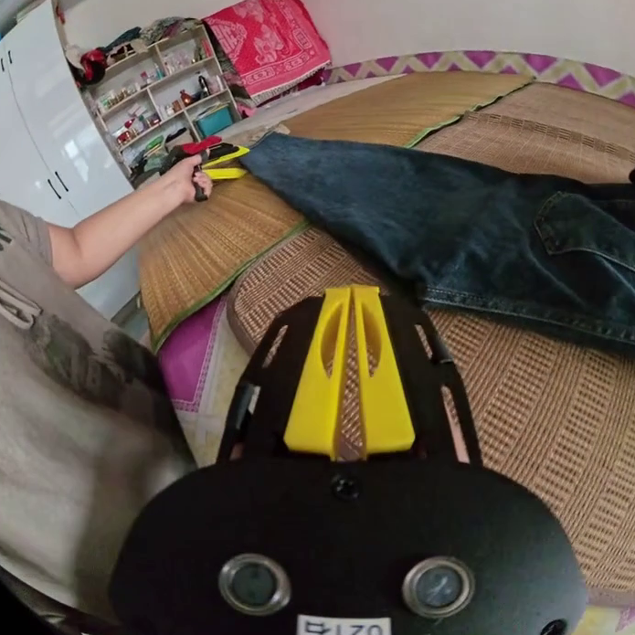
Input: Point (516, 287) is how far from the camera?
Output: The camera is 26.1 centimeters from point (516, 287).
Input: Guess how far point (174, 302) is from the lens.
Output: Approximately 50.7 centimeters.
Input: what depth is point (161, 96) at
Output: Somewhere near 192.1 centimeters.
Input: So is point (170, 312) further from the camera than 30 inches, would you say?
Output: no
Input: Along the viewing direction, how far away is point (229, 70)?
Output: 191.6 centimeters from the camera.
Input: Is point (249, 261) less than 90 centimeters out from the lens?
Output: yes
